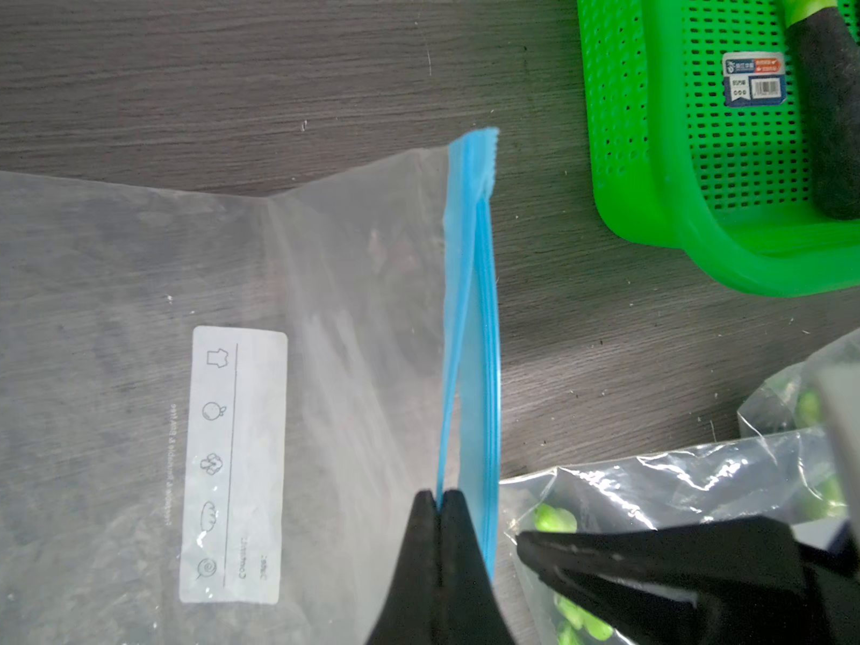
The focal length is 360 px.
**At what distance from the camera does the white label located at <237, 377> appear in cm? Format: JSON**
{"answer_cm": 19}

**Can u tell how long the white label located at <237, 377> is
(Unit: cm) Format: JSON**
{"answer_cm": 14}

